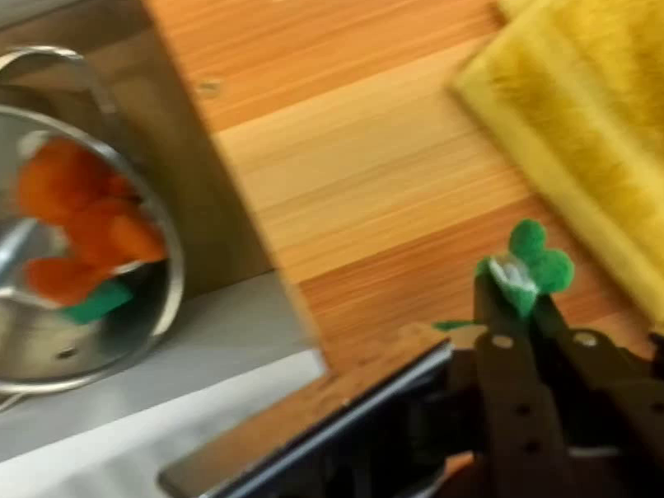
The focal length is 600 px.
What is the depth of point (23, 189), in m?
0.26
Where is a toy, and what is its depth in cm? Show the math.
Location: (75, 194)
Edges: (36, 151), (105, 280)
Size in pixels = sqrt((105 - 36)**2 + (280 - 151)**2) = 146 px
Real size ~ 6.1 cm
Distance from the camera = focal length * real size / size in pixels = 600 * 6.1 / 146 = 25.1 cm
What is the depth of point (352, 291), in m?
0.23
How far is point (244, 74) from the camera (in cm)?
19.6
